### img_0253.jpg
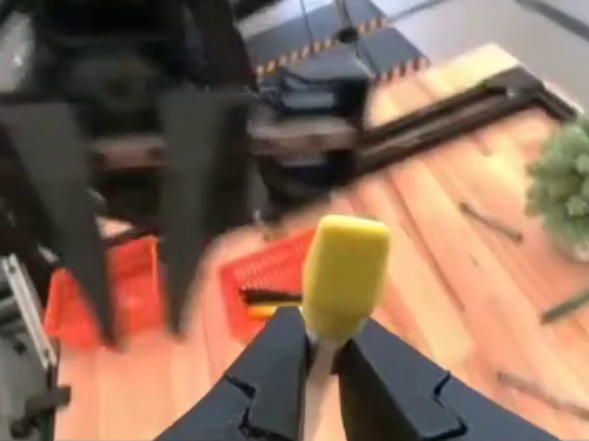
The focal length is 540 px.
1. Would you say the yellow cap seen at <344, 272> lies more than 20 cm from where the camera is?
nope
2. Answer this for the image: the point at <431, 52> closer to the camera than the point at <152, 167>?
nope
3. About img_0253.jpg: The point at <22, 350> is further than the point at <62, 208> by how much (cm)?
about 158.3 cm
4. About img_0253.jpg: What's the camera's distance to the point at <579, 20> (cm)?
about 237.6 cm
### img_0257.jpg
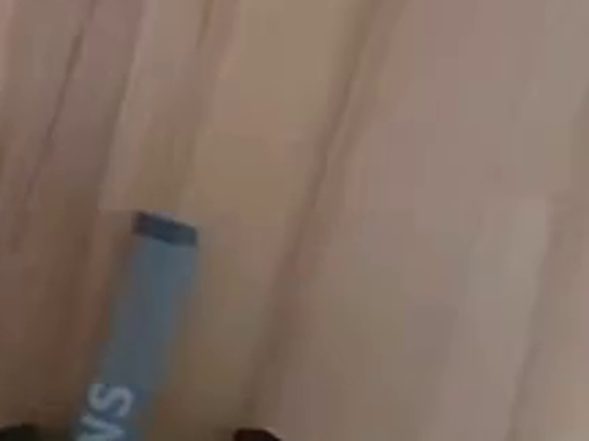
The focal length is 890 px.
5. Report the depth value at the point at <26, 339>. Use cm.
about 9.6 cm
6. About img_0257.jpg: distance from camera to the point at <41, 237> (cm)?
about 9.6 cm
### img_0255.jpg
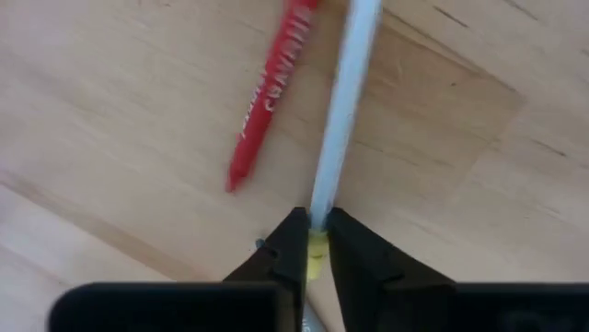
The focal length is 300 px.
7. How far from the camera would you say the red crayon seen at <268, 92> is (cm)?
about 9.4 cm
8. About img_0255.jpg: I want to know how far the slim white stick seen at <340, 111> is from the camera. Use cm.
about 9.0 cm
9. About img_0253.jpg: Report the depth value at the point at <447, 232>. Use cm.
about 65.1 cm
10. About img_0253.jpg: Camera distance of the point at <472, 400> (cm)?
about 6.8 cm
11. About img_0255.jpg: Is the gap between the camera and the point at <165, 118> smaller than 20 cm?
yep
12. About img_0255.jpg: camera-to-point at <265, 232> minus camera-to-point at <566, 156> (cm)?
about 3.6 cm
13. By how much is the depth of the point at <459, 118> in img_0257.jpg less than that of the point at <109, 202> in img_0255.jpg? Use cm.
2.6 cm
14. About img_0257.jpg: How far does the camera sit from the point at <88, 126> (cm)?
about 9.7 cm
